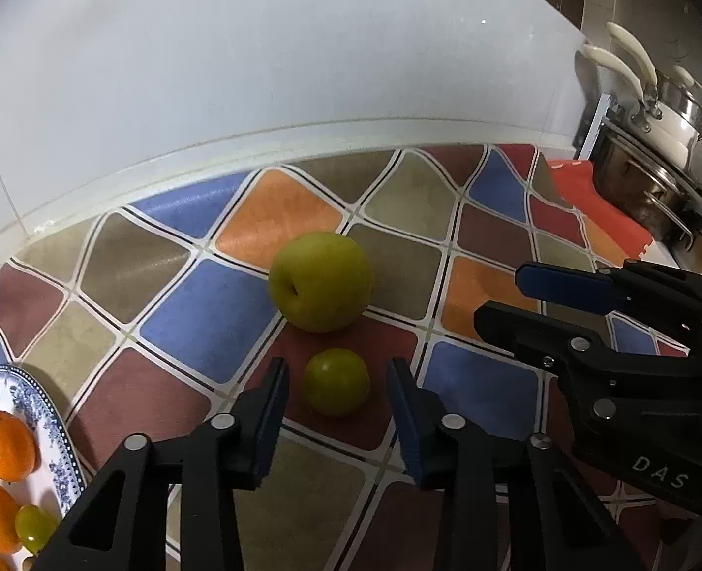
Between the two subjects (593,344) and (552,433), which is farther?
(552,433)

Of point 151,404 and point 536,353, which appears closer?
point 536,353

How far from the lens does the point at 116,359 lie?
126 mm

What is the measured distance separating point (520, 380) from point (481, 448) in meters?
0.098

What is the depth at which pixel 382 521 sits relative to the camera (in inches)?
3.71

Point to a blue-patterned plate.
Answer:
(49,425)

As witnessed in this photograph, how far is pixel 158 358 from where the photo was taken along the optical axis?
0.132m

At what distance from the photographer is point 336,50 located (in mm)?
166

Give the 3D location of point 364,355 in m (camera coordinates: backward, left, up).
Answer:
(-0.148, -0.007, -0.035)

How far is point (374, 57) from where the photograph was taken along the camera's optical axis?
0.181 m

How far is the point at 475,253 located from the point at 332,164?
0.400ft

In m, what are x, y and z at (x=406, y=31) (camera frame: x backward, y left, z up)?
(-0.171, -0.046, 0.197)

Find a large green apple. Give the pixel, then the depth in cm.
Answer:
(321, 288), 12.7 cm

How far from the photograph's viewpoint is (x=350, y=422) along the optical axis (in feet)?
0.405

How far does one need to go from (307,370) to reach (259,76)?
182 mm

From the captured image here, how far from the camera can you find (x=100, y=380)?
0.380 feet

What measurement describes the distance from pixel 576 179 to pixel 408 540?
0.492 metres

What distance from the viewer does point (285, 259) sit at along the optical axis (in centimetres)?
13.1

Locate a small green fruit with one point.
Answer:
(336, 380)

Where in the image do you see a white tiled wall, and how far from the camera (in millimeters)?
[242, 77], 153 millimeters

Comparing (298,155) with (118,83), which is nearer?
(118,83)
